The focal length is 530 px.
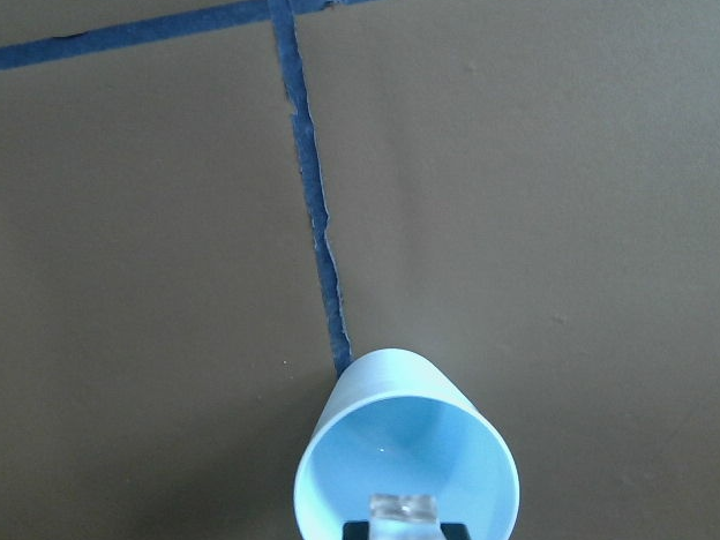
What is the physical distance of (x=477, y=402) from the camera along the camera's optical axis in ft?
0.864

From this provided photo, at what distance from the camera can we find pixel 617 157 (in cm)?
24.5

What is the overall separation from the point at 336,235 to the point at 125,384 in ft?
0.416

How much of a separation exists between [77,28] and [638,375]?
0.307 metres

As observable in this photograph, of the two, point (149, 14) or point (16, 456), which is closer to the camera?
point (149, 14)

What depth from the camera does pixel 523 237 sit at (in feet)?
0.823

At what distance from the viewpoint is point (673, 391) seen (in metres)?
0.263

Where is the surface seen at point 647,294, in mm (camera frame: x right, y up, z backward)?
(138, -12, -255)

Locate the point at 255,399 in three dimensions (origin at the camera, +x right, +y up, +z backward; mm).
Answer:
(-51, -64, -263)

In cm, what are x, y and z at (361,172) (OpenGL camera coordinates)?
(0.1, 4.5, -24.6)

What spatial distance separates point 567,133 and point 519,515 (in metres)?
0.190

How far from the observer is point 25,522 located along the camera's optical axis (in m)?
0.272

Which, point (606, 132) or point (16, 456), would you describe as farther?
point (16, 456)

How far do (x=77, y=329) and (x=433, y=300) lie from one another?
17.1 centimetres

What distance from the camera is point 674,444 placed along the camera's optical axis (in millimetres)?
267

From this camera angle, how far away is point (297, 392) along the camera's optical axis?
10.32 inches

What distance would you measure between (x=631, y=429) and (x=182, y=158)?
254 mm

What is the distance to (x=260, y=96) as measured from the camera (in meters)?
0.240

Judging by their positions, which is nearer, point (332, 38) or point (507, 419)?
point (332, 38)

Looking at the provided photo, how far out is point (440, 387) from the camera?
198 mm

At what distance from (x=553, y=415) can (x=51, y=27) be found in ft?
0.971
